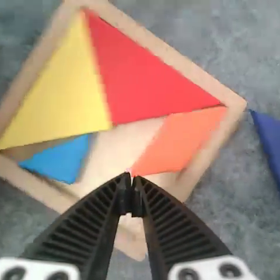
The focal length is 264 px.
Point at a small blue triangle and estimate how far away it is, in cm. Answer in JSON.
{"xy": [58, 159], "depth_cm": 17.0}
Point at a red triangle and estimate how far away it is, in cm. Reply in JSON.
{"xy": [145, 81], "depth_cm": 16.8}
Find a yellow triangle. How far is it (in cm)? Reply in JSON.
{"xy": [61, 103], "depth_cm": 16.7}
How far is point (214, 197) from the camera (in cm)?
18.0
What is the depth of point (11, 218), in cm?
17.5
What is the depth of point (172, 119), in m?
0.170
